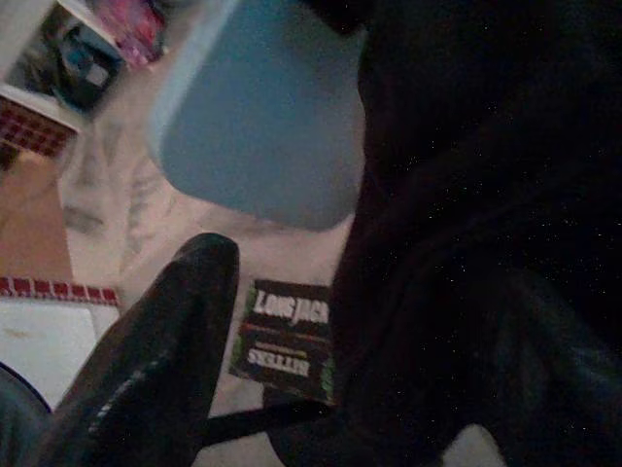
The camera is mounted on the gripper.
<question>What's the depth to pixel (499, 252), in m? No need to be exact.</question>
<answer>It's about 0.08 m away.</answer>
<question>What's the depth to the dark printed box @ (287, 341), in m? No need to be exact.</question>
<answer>It's about 0.73 m away.</answer>
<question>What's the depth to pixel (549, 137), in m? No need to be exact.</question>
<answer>It's about 0.07 m away.</answer>
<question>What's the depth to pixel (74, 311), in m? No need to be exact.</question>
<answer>It's about 1.16 m away.</answer>
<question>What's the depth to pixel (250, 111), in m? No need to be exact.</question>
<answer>It's about 0.24 m away.</answer>
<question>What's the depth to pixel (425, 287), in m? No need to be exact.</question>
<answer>It's about 0.09 m away.</answer>
